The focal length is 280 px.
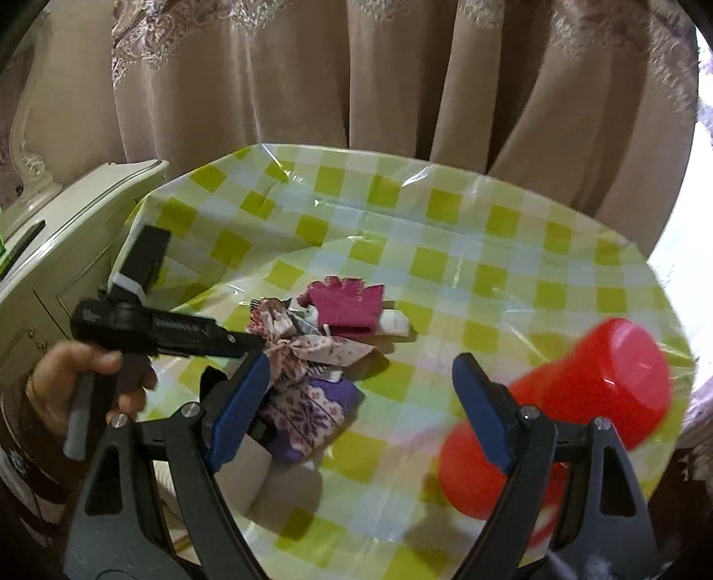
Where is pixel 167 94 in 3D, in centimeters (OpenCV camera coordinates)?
(-44.8, -44.9, 41.7)

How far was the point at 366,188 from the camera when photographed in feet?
1.616

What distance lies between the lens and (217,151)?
1.870ft

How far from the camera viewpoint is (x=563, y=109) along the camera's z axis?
0.263 meters

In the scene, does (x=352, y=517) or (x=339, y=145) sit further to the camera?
(x=339, y=145)

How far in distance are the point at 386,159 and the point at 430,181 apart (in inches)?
3.61

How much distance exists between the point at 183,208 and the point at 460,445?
488mm

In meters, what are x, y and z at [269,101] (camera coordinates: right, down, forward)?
(-0.181, -0.384, 0.458)

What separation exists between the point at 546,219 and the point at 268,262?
0.504 meters

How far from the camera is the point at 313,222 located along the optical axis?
0.509m

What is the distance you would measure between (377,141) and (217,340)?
1.426 ft

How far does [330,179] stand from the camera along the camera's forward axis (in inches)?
20.05

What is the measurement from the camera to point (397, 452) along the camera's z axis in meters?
0.264

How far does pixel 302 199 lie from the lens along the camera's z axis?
20.34 inches

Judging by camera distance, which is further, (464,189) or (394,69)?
(464,189)

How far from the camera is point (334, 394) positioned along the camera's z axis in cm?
29.2

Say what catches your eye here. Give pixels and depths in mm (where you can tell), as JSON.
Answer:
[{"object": "red jug", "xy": [570, 418]}, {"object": "floral strip", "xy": [311, 347], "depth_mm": 298}, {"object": "white cabinet", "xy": [64, 232]}, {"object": "magenta glove", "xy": [346, 304], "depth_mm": 359}]
